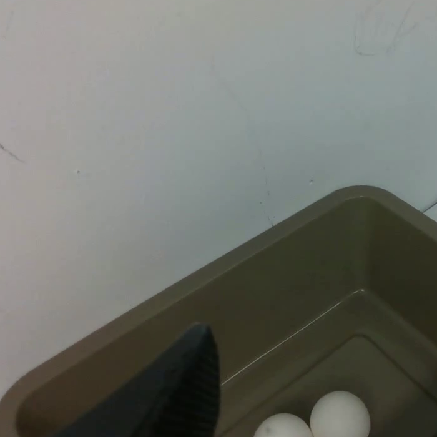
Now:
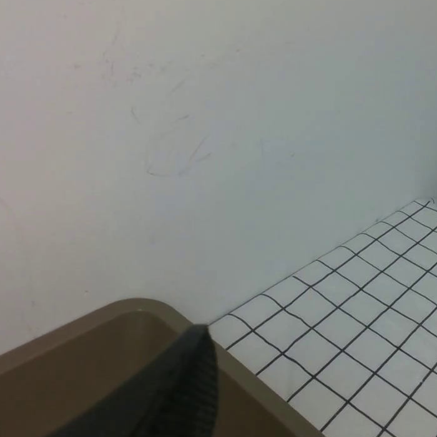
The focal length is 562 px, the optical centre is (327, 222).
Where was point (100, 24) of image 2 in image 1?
out of view
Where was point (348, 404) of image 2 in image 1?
out of view
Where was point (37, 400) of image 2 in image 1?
[281, 281]
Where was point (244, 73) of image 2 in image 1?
out of view
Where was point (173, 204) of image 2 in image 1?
[383, 85]
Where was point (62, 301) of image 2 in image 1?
[292, 191]
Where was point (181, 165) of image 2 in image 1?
[389, 40]
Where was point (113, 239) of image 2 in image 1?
[330, 126]
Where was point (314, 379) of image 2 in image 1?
out of view
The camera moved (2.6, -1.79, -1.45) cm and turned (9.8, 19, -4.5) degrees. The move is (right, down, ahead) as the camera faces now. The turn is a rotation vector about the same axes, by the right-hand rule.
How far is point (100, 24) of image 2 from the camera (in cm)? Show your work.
Match in image 1: out of view, so can't triangulate
Estimated depth ≈ 32.4 cm
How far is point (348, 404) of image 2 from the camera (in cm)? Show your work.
Match in image 1: out of view, so can't triangulate
Estimated depth ≈ 55.4 cm
